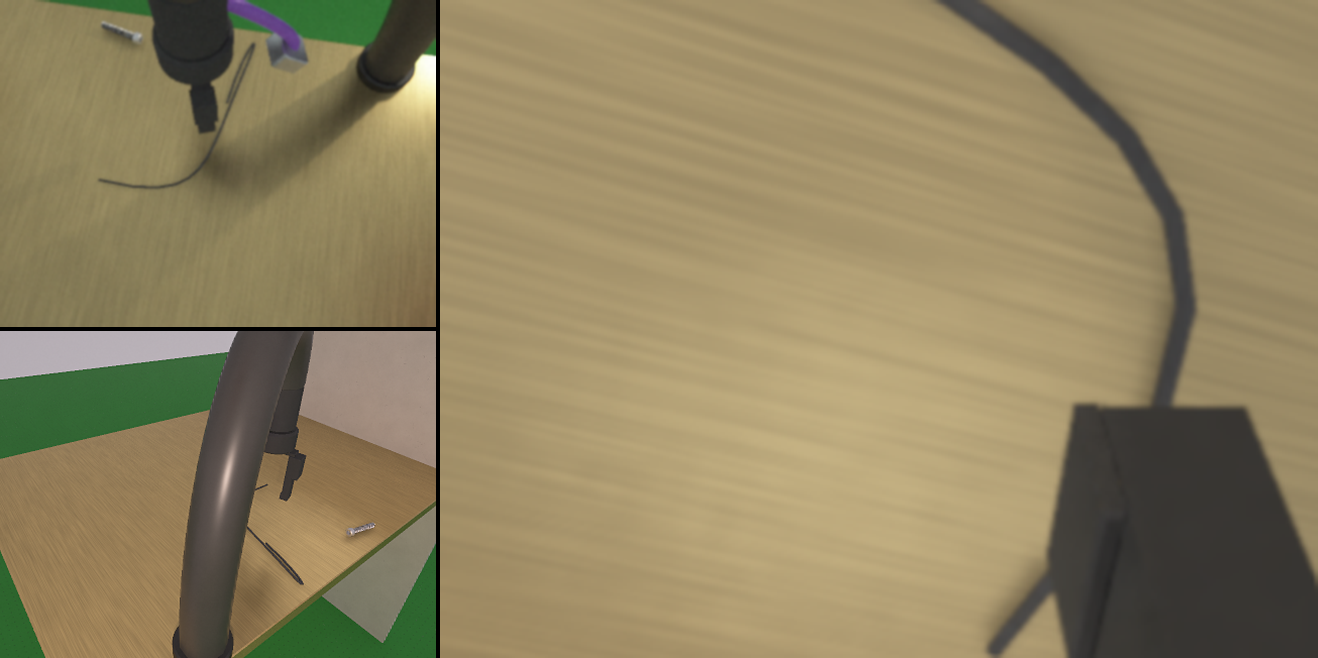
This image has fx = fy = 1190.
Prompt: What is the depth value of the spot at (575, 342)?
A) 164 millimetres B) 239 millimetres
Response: B

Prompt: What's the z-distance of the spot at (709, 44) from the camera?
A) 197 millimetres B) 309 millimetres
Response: A

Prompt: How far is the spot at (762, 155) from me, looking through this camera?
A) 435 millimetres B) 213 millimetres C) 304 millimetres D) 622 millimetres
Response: B

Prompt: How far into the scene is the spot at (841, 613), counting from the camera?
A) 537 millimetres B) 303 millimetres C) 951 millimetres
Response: B

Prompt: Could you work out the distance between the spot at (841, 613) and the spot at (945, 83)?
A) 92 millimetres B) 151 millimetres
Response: B

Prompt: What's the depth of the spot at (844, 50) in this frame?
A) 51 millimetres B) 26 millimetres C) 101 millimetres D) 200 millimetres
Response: D

